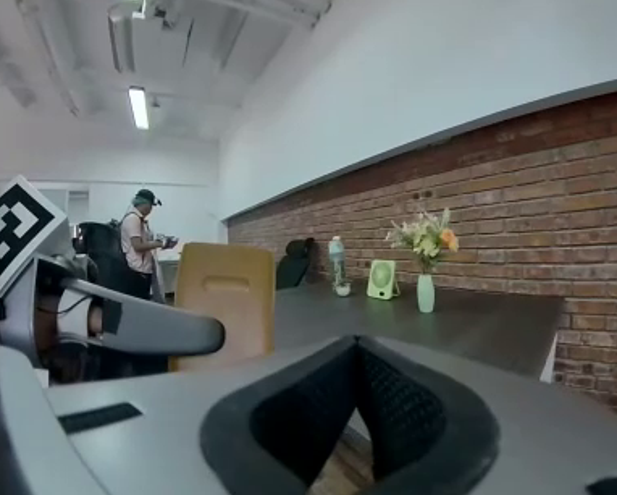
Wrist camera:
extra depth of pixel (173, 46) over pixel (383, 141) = 787 millimetres.
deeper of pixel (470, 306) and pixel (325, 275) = Pixel (325, 275).
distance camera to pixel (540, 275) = 625 millimetres.
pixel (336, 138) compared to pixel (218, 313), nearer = Pixel (218, 313).
